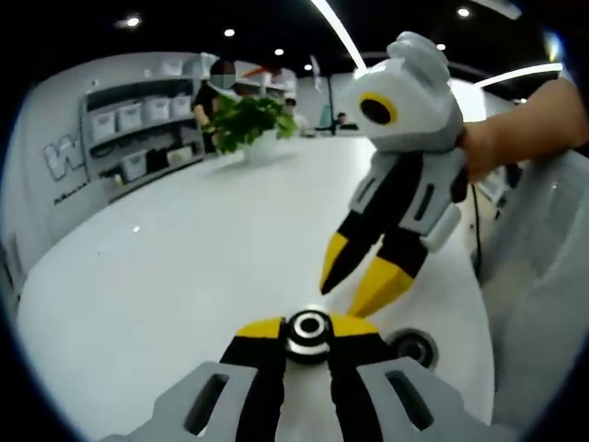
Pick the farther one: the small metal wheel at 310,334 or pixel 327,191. pixel 327,191
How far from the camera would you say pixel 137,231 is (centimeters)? Roughly 30.4 cm.
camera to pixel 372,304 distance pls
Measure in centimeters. It's 10.6 cm away.
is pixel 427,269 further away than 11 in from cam No
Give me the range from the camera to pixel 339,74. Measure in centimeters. 393.9 cm, roughly.
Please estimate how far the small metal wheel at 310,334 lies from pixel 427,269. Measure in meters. I'd say 0.145 m.
